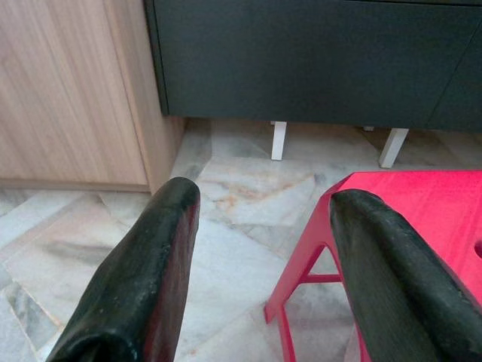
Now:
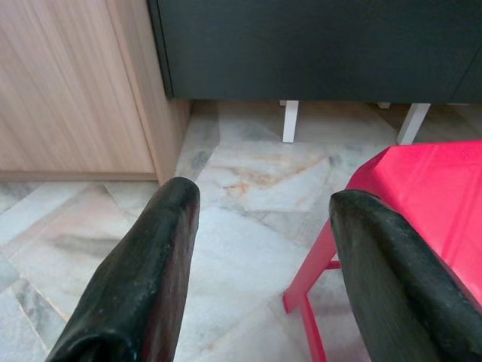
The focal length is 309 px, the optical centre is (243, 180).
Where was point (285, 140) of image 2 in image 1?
[273, 158]
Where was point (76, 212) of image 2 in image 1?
[70, 220]
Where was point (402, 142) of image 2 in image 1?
[383, 163]
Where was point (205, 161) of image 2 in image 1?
[196, 175]
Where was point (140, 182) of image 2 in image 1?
[133, 193]
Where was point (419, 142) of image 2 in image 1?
[400, 163]
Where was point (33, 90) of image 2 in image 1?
[37, 104]
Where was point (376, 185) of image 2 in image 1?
hidden
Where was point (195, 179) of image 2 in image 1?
hidden
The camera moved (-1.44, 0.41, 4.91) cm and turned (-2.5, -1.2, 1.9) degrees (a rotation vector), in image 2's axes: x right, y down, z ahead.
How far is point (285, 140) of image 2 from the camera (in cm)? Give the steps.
Match in image 1: (273, 158)
Lens distortion: small
With the camera's turn undone = (273, 158) rotated by (2.5, 1.2, -1.9) degrees = (279, 143)
Disparity in x = 279 - 285 = -6 px, too small to triangulate
Estimated depth ≈ 104.3 cm
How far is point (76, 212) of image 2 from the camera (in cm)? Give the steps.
Match in image 1: (70, 220)
Lens distortion: small
With the camera's turn undone = (70, 220) rotated by (2.5, 1.2, -1.9) degrees = (80, 211)
Disparity in x = 80 - 76 = 4 px, too small to triangulate
Estimated depth ≈ 83.5 cm
